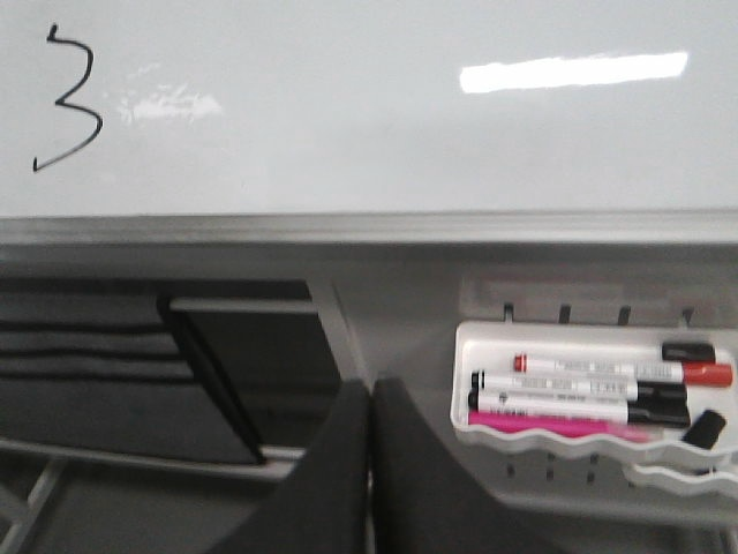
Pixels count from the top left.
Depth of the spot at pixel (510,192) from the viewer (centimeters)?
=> 31
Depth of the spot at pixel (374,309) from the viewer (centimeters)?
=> 44
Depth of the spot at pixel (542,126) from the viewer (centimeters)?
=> 30
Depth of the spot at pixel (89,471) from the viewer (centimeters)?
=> 121
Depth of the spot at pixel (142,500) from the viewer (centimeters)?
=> 114
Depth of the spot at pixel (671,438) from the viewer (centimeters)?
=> 37
